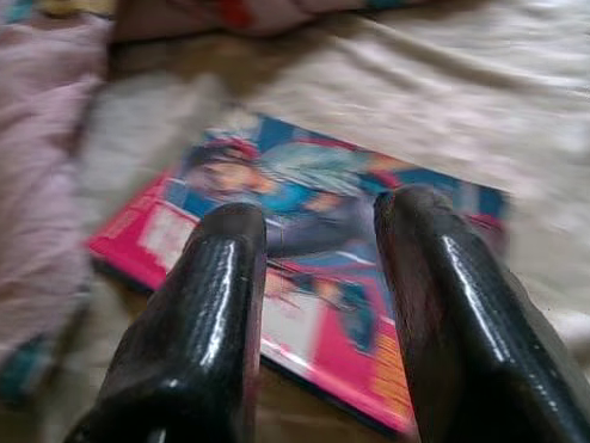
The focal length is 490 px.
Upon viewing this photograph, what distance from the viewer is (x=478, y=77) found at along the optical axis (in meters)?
0.335

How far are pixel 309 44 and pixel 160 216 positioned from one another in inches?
7.73

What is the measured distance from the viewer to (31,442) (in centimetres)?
24.5

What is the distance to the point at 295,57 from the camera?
14.73 inches

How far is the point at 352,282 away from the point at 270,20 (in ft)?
0.774

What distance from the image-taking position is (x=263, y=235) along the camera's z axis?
0.090 metres

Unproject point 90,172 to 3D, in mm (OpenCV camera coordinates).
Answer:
(-132, -32, 312)

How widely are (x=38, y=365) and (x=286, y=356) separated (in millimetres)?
120

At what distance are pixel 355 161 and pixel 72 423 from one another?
0.669ft

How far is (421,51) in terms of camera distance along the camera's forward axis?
360 millimetres

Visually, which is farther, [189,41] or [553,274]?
[189,41]

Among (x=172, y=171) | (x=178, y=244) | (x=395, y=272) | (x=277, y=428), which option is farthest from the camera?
(x=172, y=171)

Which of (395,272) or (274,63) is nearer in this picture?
(395,272)

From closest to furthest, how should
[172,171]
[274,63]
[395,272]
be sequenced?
[395,272] → [172,171] → [274,63]

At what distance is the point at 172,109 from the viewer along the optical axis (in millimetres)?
344

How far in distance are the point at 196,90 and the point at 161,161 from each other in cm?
7.7

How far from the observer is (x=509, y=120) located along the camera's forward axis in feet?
0.997

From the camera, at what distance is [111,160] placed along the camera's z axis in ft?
1.037

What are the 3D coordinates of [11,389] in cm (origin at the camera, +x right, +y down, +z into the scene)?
(-13.2, 7.8, 22.9)

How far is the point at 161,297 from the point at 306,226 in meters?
0.197

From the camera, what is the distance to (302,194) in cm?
27.6

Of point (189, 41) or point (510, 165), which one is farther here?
point (189, 41)

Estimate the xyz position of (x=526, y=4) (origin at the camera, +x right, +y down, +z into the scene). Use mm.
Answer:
(194, -183, 383)
